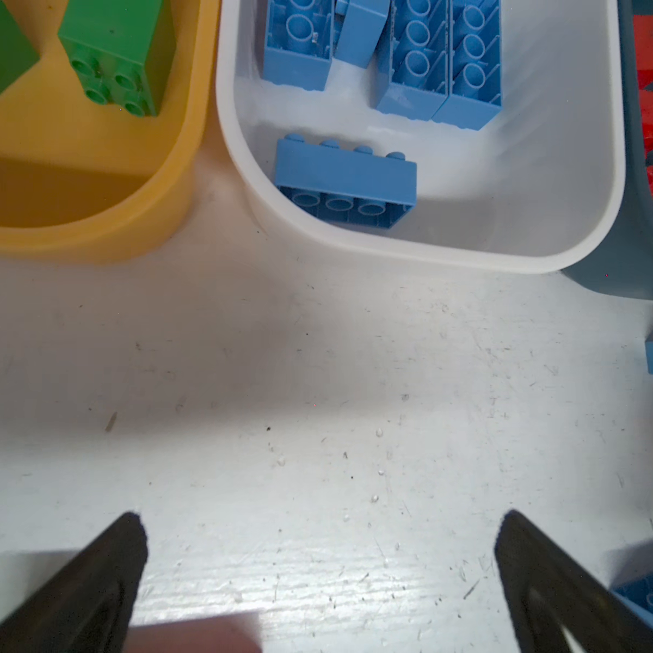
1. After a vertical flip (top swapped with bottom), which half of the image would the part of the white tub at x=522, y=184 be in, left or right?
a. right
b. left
a
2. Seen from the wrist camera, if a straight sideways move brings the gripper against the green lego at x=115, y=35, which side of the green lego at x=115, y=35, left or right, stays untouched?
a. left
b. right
a
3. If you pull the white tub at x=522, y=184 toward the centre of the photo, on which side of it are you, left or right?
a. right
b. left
b
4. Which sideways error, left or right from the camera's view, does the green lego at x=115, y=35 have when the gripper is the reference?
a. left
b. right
a
